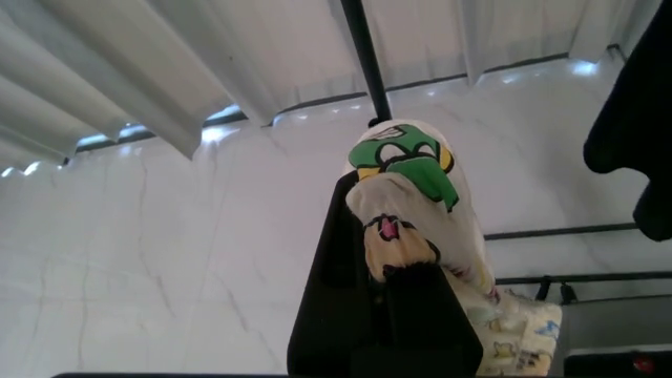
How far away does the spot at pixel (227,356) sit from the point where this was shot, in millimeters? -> 1215 millimeters
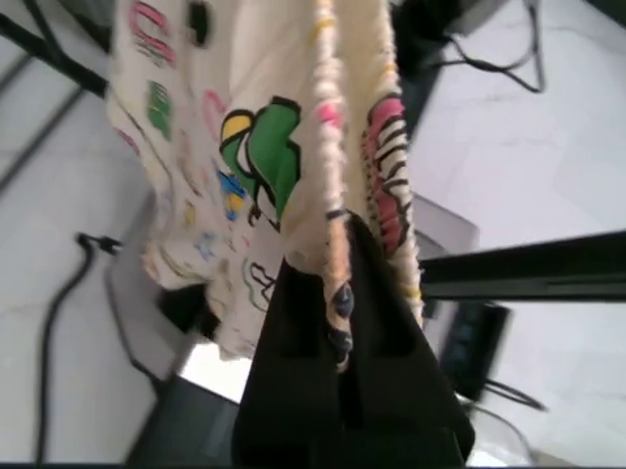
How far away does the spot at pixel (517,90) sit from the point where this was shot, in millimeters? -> 1388 millimeters
